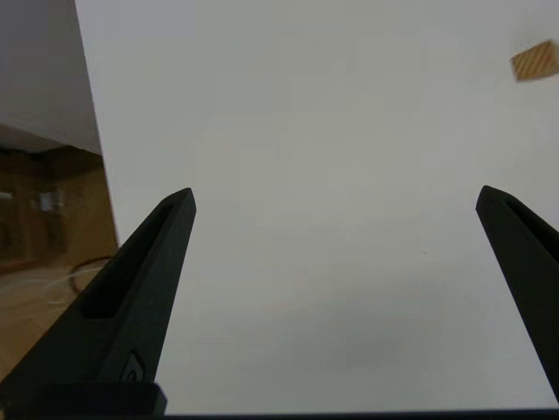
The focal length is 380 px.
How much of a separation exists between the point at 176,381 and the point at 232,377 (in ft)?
0.188

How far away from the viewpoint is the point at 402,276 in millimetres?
348

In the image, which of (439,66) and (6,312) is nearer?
(439,66)

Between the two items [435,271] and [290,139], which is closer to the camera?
[435,271]

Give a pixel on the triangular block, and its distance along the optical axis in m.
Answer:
[538,60], 0.326 m

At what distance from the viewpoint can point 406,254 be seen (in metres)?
0.349

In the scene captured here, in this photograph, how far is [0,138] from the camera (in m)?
1.080

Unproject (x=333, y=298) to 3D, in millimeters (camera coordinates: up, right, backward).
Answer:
(-86, 53, -359)

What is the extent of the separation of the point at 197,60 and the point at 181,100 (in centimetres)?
4.5

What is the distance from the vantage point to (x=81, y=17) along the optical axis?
436mm

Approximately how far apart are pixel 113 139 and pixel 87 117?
1.858ft

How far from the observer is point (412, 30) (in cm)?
36.5

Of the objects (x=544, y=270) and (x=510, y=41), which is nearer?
(x=544, y=270)

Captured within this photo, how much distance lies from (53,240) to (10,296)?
26.5cm

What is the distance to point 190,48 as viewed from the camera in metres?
0.408

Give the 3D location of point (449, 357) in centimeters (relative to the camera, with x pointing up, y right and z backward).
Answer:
(-13.8, 15.9, -33.4)

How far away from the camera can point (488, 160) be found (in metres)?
0.341

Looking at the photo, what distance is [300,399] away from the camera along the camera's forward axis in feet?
1.171
